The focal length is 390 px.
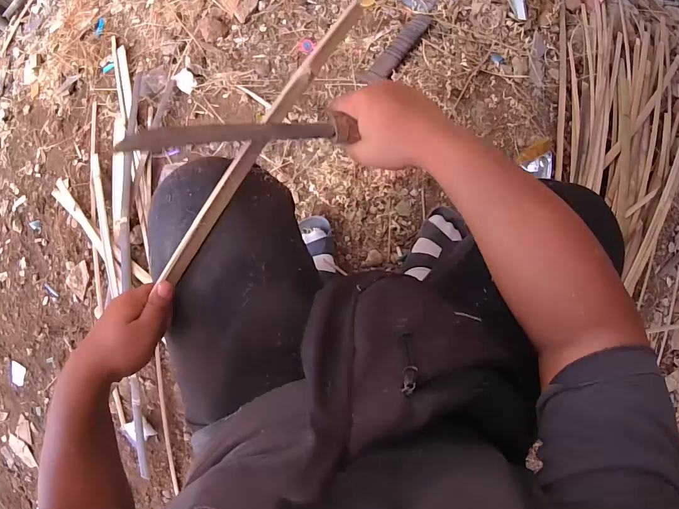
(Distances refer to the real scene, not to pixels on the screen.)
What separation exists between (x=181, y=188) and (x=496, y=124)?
2.234 feet

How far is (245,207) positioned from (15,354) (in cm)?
104.9

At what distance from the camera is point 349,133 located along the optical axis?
1.221ft

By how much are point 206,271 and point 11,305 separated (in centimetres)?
96.8

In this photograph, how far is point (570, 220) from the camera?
0.878ft

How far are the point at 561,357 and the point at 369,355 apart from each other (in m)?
0.15

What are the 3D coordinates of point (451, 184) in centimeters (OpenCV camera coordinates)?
(10.1, -6.1, 33.3)

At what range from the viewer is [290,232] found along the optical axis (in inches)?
17.73

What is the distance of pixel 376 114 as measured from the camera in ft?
1.16

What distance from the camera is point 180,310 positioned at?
38.8cm

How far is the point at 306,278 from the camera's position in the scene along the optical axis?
46.8 centimetres

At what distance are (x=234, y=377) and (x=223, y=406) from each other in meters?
0.04

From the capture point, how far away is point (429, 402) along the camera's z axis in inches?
9.46

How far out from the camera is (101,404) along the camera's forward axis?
0.30 m

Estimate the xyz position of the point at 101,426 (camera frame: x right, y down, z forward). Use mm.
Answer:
(-228, 177, 304)

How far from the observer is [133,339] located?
320 millimetres

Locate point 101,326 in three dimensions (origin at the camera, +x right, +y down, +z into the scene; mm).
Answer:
(-226, 73, 317)
